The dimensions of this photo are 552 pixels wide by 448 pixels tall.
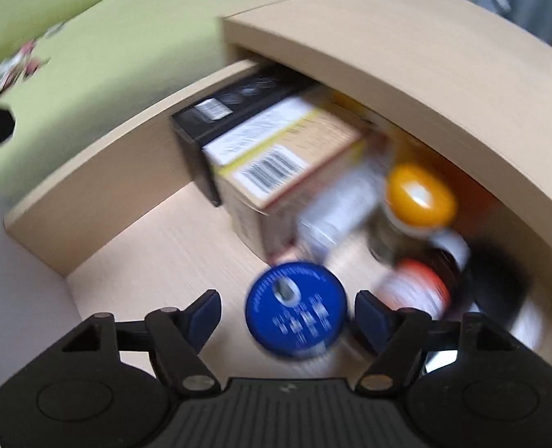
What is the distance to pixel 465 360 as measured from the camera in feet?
0.184

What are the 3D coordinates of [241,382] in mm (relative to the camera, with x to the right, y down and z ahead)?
(-8, 33, 58)

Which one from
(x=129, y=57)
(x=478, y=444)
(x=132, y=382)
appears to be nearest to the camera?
(x=478, y=444)

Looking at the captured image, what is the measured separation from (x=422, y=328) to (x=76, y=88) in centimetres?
35.5

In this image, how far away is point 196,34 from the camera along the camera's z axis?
306 millimetres

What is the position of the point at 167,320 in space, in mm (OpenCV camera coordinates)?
(-33, 29, 86)

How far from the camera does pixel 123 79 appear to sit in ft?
0.898

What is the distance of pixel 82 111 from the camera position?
0.851 feet

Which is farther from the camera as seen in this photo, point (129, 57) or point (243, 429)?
point (129, 57)

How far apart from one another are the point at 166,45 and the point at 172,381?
34.7 centimetres

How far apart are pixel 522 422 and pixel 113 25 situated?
1.618ft

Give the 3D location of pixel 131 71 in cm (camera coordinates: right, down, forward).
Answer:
(-15.8, -16.4, 27.6)

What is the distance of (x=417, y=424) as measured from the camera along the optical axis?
0.137ft

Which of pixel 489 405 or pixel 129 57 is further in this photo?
pixel 129 57

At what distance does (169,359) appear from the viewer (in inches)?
2.62

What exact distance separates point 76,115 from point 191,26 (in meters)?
0.169

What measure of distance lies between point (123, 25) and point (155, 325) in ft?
1.315

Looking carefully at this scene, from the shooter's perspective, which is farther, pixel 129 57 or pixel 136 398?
pixel 129 57

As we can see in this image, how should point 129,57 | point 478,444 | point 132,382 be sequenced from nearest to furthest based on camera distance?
point 478,444 < point 132,382 < point 129,57

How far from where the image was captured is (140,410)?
0.046 metres

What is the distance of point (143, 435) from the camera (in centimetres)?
4.0

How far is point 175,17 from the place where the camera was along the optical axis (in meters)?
0.307

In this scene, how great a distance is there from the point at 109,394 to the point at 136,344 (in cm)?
3.3
